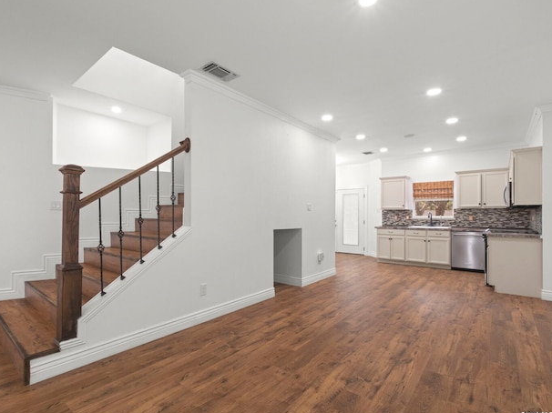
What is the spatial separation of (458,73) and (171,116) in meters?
4.02

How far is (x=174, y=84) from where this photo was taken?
422 centimetres

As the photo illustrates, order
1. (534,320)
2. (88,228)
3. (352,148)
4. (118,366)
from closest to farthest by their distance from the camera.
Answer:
(118,366), (534,320), (88,228), (352,148)

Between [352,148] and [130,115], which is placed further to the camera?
[352,148]

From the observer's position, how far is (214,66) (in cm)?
306

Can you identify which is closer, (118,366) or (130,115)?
(118,366)

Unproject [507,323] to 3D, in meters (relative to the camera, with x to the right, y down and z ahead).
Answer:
(2.57, 1.30, 3.29)

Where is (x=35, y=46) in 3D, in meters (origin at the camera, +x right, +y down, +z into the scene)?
(-2.21, -1.47, 2.67)

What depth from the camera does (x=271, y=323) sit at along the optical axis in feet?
10.7

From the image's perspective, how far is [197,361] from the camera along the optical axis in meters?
2.40

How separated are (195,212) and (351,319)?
7.08 feet

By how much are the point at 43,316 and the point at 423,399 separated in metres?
3.33

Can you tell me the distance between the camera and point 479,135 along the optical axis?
19.1 ft

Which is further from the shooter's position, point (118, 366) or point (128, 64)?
point (128, 64)

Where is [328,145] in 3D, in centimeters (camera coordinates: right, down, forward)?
(101, -119, 569)

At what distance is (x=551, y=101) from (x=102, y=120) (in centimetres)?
653

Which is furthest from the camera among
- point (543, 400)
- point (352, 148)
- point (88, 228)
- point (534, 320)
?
point (352, 148)

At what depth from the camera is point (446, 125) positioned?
5103 millimetres

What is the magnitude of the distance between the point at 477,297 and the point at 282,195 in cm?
321

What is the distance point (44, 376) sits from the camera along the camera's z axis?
6.89 feet

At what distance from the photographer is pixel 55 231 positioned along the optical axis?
3734 millimetres

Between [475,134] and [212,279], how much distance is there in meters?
5.59

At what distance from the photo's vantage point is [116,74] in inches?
151
